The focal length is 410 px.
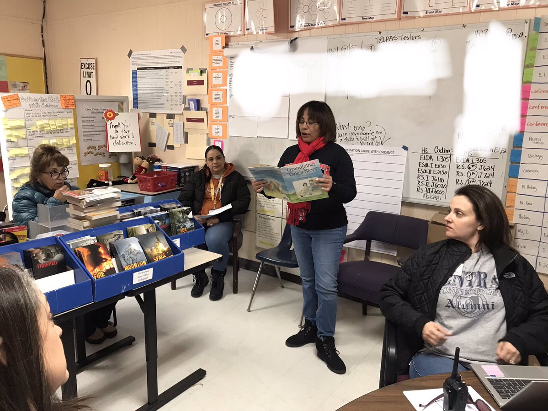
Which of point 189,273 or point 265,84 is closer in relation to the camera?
point 189,273

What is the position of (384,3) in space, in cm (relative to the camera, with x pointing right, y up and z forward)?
(78, 143, 290)

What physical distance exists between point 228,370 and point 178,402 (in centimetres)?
37

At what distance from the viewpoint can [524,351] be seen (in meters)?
1.44

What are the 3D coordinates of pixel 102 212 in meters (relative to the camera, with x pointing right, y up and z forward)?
(-0.86, -0.03, 2.06)

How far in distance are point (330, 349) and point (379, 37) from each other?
2.19 metres

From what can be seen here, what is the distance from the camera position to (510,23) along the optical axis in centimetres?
252

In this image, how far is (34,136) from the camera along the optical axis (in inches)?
149

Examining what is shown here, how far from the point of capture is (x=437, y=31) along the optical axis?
2751mm

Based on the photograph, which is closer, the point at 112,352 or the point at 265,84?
the point at 112,352

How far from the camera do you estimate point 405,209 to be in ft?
10.1

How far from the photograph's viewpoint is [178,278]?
207 cm

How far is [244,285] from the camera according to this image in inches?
147

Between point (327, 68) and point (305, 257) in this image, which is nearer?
point (305, 257)

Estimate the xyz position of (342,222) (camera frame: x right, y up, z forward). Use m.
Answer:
(0.41, -0.10, 2.47)

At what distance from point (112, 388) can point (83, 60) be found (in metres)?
4.07

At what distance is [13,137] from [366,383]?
3.52 m

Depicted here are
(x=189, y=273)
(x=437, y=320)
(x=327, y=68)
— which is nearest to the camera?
(x=437, y=320)

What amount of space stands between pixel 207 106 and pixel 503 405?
3.52 metres

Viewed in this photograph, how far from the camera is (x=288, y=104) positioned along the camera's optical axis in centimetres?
349

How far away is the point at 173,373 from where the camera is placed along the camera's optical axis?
242 centimetres

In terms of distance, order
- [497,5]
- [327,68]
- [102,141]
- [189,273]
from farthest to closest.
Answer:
[102,141] > [327,68] > [497,5] > [189,273]

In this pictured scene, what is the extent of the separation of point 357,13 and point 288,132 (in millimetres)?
1058
